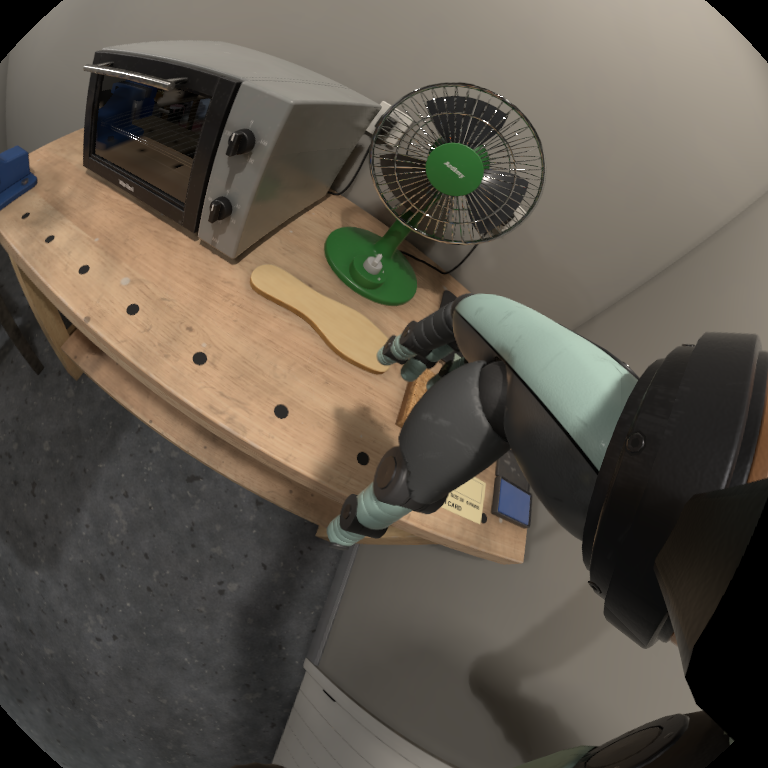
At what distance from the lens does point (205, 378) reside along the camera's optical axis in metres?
0.308

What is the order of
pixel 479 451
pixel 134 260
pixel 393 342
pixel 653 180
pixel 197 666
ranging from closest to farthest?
1. pixel 479 451
2. pixel 393 342
3. pixel 134 260
4. pixel 653 180
5. pixel 197 666

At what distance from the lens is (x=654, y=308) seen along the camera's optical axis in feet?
1.648

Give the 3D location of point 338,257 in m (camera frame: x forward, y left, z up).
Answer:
(0.499, 0.081, 0.224)

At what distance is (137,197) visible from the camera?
30.3cm

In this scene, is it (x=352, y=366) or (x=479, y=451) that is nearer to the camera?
(x=479, y=451)

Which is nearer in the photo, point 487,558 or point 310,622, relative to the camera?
point 487,558

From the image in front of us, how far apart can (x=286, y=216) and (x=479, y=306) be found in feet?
1.603

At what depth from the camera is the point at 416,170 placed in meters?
0.370

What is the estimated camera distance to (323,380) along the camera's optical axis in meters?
0.399

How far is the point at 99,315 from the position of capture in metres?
0.248

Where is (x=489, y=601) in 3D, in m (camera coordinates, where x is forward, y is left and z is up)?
(0.500, -0.225, -0.464)

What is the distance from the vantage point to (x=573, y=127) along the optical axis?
0.370 m

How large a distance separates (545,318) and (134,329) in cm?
40.2

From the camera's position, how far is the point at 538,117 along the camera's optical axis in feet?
1.262

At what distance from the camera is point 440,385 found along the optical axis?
8.4cm

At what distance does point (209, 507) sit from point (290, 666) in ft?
2.352

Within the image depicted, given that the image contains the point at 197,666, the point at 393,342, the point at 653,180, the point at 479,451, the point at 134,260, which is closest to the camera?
the point at 479,451

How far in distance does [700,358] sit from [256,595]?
1.261 metres

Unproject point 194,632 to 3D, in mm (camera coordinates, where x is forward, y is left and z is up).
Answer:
(659, 674, -884)

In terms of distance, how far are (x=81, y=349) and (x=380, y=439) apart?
1057mm

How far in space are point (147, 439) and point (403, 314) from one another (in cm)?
104.3

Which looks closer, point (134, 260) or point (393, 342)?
point (393, 342)
